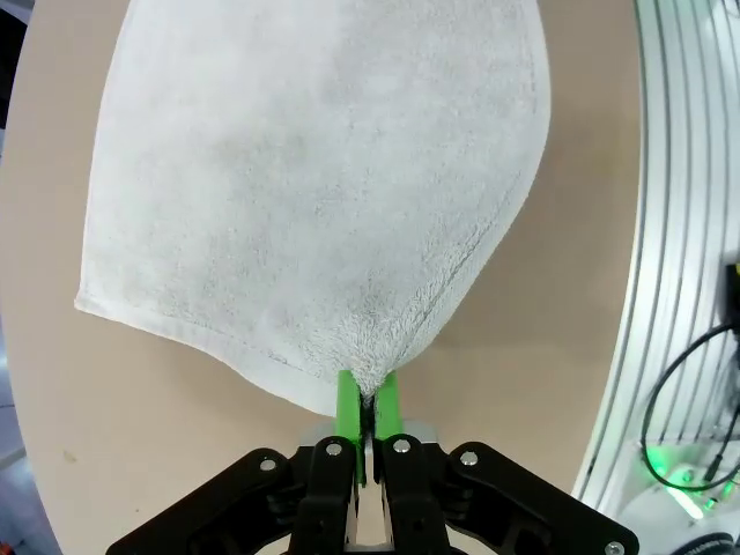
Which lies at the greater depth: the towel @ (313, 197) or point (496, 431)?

Point (496, 431)

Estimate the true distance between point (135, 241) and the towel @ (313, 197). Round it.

About 14 centimeters

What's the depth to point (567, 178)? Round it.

About 25 centimeters

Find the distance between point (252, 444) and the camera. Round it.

About 31 centimeters

